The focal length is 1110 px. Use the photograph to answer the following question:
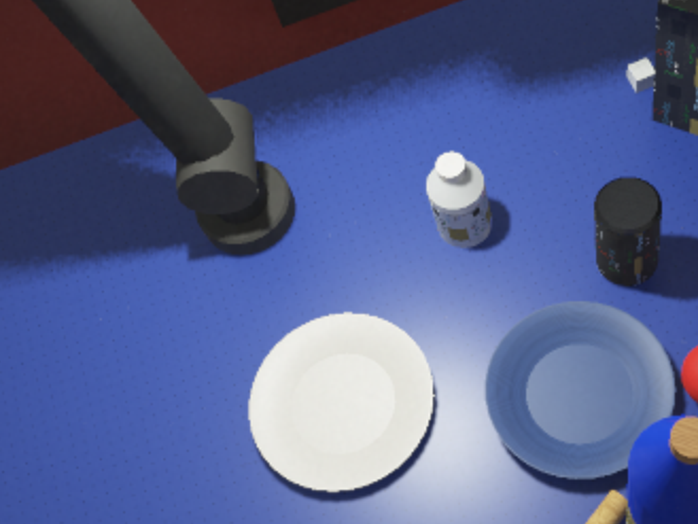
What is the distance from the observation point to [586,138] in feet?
4.13

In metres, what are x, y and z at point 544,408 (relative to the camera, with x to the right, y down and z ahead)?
(0.198, 0.149, 1.119)

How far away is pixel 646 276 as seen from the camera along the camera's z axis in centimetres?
115.0

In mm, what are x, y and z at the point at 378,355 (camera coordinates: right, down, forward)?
(32, 99, 1182)

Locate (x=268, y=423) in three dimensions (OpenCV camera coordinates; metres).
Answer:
(-0.083, 0.168, 1.168)

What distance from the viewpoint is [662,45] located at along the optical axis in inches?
44.37

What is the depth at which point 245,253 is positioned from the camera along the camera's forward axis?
127.6cm

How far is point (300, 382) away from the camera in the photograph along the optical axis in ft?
3.91

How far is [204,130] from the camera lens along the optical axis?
1121 mm

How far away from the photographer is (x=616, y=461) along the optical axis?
1063mm

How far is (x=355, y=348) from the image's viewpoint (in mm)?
1193

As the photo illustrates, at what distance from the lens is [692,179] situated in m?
1.21
